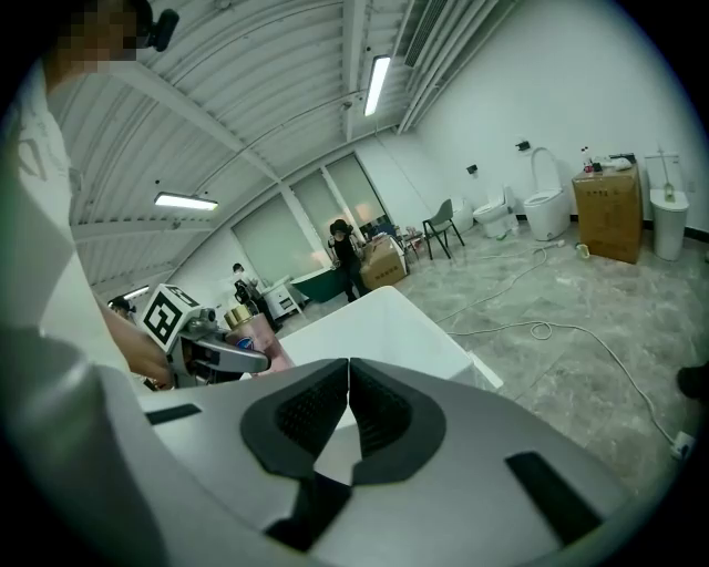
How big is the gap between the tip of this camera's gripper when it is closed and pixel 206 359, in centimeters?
19.1

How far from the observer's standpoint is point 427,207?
3.470 metres

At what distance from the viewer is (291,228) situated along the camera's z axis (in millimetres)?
3606

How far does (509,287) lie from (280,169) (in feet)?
13.506

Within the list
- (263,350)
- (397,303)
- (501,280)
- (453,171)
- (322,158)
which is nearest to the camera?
(263,350)

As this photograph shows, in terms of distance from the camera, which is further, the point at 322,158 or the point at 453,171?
the point at 322,158

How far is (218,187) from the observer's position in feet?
7.540

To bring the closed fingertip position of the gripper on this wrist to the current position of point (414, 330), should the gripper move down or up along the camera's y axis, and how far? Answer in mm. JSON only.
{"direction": "down", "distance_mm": 133}

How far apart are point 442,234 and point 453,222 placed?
0.419 metres

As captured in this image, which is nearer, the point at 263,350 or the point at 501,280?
the point at 263,350

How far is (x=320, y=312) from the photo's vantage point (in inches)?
115.36

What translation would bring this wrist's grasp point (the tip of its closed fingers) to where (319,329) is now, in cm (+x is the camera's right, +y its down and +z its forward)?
(-20.1, 27.0, 92.0)

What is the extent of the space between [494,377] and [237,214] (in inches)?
190.44

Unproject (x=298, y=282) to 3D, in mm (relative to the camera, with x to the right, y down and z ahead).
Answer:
(-1059, 87, 3211)

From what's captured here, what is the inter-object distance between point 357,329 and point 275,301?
9.607 ft

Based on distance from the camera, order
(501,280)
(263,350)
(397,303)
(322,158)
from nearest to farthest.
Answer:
(263,350), (397,303), (501,280), (322,158)

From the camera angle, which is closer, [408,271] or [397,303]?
[397,303]

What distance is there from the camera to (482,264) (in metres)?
1.611

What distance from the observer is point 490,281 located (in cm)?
130.3

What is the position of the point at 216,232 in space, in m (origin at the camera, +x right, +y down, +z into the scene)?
(-3.346, -1.148, 3.397)

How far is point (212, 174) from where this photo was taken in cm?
172.9

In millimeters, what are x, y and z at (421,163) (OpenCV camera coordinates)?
(1565, -2614, 3211)

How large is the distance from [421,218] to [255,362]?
402.6cm

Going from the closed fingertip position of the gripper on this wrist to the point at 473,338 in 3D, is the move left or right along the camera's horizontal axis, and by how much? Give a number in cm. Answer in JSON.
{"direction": "right", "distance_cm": 81.2}

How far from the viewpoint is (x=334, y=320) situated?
40.10 inches

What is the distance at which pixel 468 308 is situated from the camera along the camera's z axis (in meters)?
1.209

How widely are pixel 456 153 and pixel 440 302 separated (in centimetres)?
292.9
